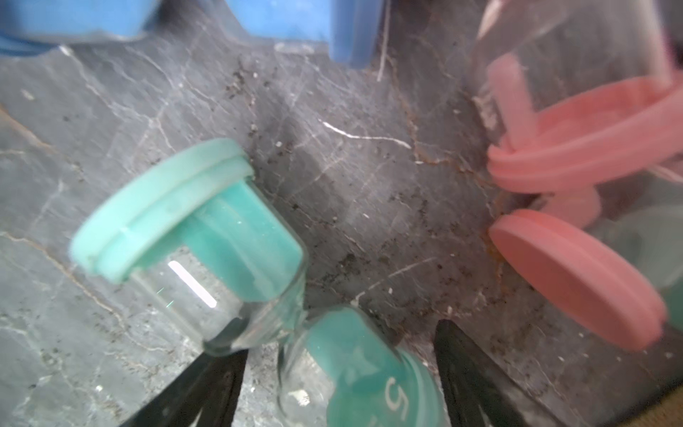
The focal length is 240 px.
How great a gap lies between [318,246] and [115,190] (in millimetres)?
74

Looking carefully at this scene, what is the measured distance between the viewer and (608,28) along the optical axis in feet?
0.279

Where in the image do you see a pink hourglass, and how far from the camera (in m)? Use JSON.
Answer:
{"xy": [576, 155], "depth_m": 0.059}

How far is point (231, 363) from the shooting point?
0.267ft

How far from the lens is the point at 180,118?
0.082 m

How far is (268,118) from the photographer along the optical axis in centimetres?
8.3

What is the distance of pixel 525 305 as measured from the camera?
0.102 m

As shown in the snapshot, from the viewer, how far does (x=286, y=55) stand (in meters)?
0.080

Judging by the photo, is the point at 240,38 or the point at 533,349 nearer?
the point at 240,38

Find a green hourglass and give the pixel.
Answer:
(237, 259)

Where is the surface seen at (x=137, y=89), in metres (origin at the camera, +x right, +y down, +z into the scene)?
(-0.068, -0.036, 0.079)

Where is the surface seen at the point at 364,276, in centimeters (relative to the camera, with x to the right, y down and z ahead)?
(0.9, 2.7, 9.5)

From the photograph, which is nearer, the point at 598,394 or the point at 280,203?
the point at 280,203

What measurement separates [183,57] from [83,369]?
11.8cm

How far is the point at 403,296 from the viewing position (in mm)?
98

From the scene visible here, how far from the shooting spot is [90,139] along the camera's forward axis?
0.081 metres

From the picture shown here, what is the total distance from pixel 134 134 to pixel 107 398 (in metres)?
0.100

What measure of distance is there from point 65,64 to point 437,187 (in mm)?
131
